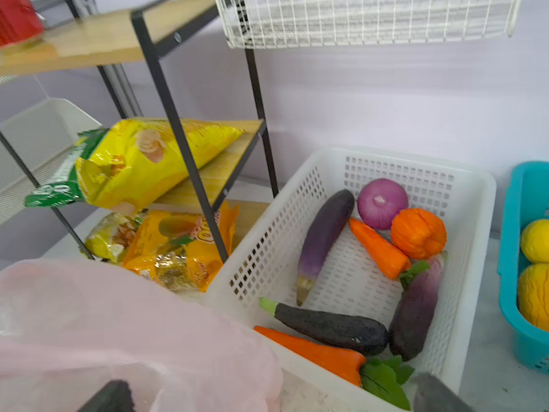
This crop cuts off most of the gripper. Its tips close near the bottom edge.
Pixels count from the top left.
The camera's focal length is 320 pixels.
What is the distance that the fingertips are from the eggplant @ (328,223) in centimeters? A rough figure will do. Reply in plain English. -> About 42 cm.
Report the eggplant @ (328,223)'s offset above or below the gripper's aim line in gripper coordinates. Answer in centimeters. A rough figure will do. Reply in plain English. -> The gripper should go 16 cm down.
